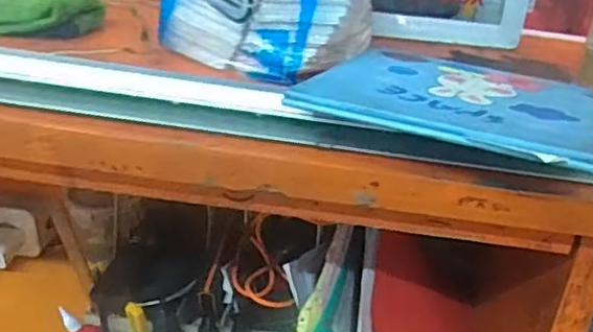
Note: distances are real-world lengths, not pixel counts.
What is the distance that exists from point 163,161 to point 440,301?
0.391 metres

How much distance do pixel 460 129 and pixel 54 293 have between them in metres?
0.688

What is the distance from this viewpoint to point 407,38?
695 mm

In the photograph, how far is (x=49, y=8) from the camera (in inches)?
22.24

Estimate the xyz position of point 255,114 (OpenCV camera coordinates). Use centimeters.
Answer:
(-2.7, -3.5, 45.6)

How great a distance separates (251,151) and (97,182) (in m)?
0.130

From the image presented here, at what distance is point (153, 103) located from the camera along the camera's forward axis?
462 millimetres

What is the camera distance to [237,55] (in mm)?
540

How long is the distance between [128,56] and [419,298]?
0.366 m

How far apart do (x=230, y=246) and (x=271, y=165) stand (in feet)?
1.150

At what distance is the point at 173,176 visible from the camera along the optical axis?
17.28 inches

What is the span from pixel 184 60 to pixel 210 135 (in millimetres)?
148

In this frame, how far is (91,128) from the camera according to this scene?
450 millimetres

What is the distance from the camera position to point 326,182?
420 mm

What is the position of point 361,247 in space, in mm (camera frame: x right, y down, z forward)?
(69, 88, 663)

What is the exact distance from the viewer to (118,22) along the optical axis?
2.137 ft

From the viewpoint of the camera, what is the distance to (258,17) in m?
0.517

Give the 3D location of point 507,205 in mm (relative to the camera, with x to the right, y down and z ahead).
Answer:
(140, 26, 408)
